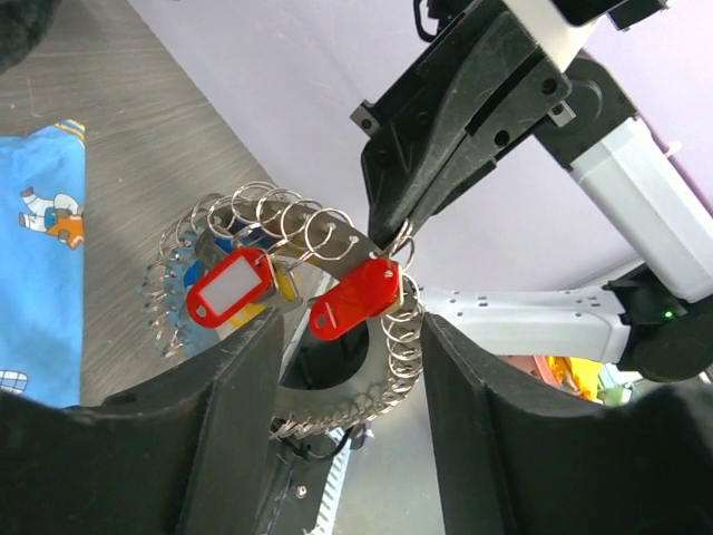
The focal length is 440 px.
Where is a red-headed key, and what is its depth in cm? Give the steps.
Pixel: (370, 289)
Opposite edges: (312, 331), (398, 270)
Size in the image = sqrt((398 - 312)**2 + (331 - 270)**2) = 105 px
Real size ~ 4.8 cm
Depth = focal length * real size / size in the image = 440 * 4.8 / 105 = 20.1 cm
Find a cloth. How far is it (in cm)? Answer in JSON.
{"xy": [42, 162], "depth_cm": 34.3}
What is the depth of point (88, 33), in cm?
48.9
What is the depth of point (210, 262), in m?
0.204
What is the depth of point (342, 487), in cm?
45.2
